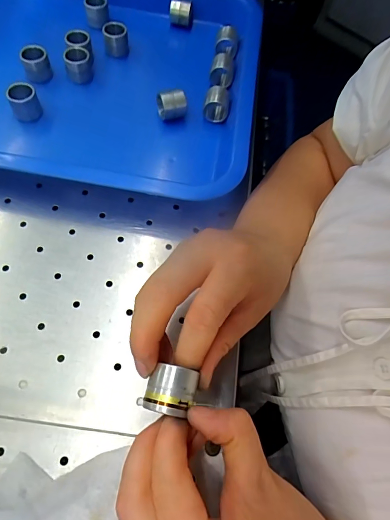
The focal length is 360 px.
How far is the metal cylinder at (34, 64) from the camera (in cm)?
35.6
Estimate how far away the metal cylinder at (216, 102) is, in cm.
35.1
